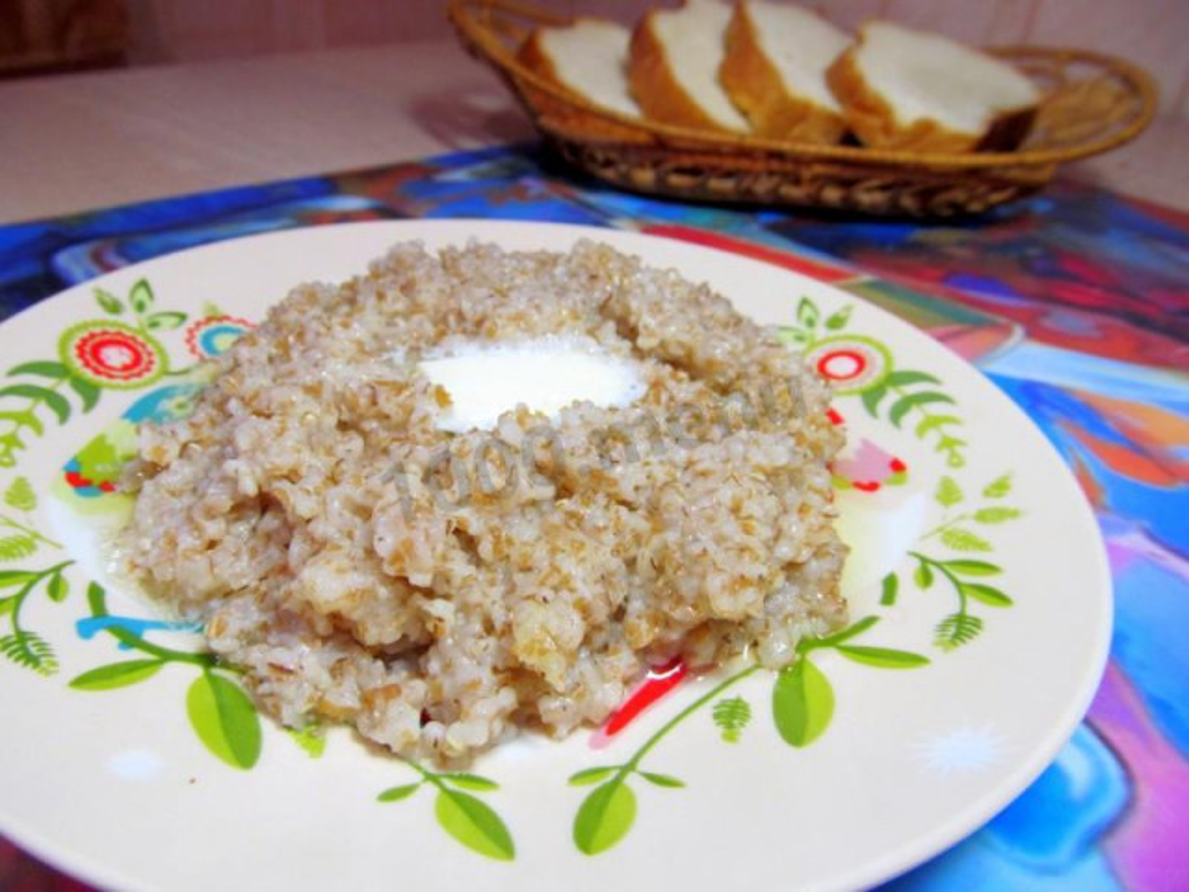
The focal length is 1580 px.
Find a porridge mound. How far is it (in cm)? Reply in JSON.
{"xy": [491, 515], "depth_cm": 34.9}
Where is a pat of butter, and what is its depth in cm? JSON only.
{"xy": [528, 380], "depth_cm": 37.8}
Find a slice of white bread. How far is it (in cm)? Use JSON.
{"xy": [929, 93], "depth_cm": 62.2}
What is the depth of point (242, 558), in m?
0.357
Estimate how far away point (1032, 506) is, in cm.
37.5
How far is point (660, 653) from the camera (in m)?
0.352
